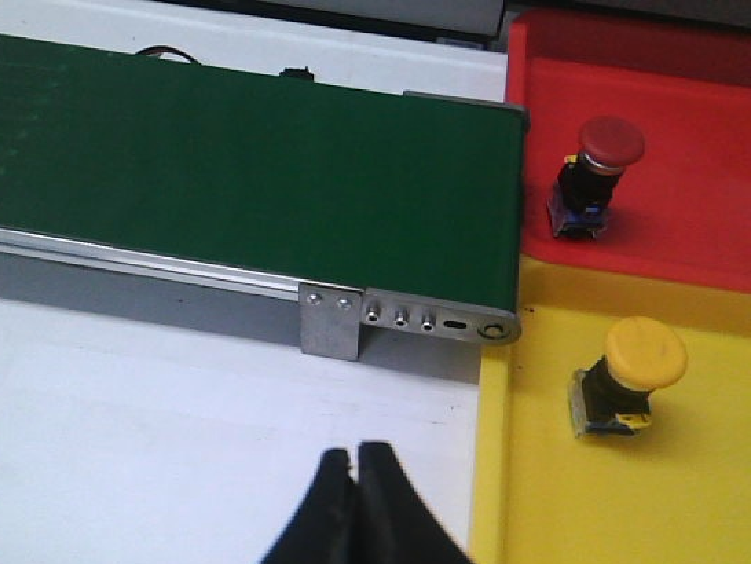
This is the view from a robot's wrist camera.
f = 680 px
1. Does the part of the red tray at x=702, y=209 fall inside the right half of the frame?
yes
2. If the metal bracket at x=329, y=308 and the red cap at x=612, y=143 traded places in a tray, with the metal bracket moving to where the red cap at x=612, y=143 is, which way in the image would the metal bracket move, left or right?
right
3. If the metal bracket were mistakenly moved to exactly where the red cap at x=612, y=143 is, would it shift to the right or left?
right
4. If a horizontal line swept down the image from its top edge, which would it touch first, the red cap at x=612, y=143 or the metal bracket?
the red cap
